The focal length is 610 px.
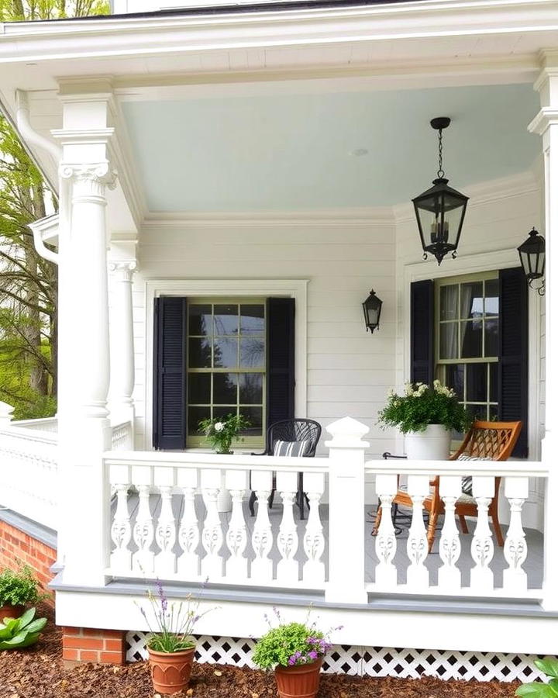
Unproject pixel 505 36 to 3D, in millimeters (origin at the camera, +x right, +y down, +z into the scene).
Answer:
(1045, -1441, 2809)

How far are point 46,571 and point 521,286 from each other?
4133 mm

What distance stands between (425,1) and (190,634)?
10.5 feet

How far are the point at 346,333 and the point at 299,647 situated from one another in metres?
3.73

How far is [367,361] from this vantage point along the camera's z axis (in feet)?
19.8

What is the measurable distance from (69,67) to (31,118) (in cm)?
78

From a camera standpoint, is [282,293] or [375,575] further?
[282,293]

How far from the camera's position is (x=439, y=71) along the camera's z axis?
9.93 ft

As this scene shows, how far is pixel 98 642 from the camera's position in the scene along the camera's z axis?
3156 millimetres

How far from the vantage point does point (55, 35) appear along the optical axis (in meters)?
2.93

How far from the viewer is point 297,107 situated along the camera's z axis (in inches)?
150

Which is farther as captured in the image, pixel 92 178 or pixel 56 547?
pixel 56 547

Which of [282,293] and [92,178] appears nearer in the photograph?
[92,178]

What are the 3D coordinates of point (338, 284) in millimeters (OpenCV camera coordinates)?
(591, -645, 6074)

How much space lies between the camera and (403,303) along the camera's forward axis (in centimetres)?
592

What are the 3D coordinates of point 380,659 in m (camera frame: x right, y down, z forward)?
(0.51, 1.54, 3.03)

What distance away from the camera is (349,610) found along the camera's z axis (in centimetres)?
292

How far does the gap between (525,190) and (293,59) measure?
9.20 ft

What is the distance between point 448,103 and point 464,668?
319 cm

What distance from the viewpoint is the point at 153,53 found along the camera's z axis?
9.73ft

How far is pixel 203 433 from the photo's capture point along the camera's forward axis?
20.6ft

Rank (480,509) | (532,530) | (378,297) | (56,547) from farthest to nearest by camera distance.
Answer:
(378,297)
(532,530)
(56,547)
(480,509)

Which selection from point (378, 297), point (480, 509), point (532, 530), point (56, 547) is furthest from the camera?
point (378, 297)
